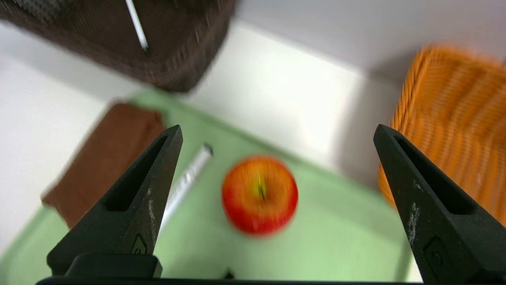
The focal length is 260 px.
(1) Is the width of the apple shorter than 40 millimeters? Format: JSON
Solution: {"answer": false}
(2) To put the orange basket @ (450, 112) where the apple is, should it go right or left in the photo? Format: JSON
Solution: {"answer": "left"}
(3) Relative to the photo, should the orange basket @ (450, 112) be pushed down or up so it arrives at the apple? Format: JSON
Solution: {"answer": "down"}
